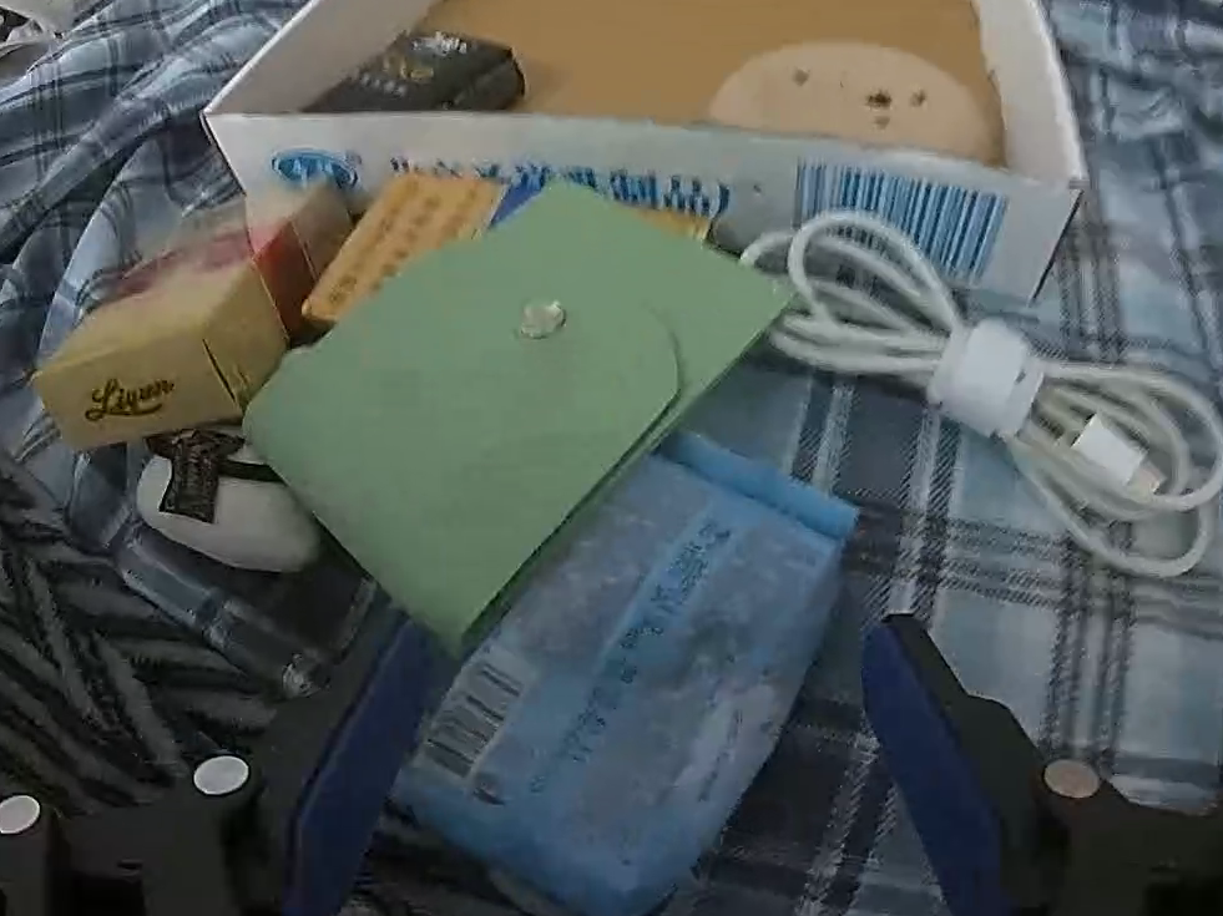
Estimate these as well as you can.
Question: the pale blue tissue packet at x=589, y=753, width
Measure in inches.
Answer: around 2 inches

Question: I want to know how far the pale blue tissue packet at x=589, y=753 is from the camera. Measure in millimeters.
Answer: around 99 millimeters

